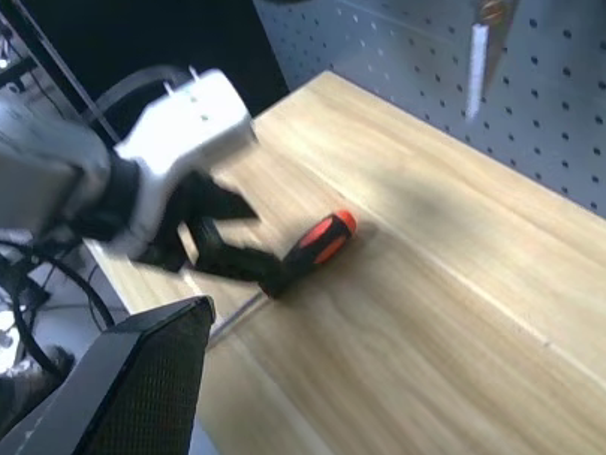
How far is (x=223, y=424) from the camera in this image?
1.227 ft

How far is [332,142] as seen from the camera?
531 mm

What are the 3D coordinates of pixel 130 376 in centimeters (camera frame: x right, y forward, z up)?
(-2.1, 7.5, -1.9)

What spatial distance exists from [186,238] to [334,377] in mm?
135

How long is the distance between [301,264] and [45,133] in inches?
7.44

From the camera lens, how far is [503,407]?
317 mm

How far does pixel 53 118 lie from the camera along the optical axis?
0.326 meters

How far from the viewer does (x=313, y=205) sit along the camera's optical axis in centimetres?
48.3

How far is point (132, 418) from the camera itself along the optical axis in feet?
0.242

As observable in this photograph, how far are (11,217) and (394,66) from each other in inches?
12.69

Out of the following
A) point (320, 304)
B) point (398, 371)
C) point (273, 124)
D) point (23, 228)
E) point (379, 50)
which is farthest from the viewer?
point (273, 124)

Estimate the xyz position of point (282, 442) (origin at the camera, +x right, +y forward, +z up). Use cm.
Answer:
(-1.2, 35.2, -13.0)

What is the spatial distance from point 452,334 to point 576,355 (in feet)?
0.245

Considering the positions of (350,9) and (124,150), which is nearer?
(124,150)

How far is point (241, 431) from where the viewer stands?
0.366 m

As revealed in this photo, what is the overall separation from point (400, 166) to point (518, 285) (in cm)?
15.5

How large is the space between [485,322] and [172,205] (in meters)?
0.202

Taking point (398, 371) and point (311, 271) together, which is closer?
point (398, 371)

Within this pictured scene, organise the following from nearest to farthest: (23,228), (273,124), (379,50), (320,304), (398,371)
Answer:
(23,228)
(398,371)
(320,304)
(379,50)
(273,124)

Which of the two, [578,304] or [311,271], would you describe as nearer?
[578,304]

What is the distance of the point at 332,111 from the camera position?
0.564m

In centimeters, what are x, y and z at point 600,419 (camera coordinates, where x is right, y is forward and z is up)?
(16.0, 29.4, -10.3)

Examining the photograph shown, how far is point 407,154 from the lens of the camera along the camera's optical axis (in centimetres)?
48.8
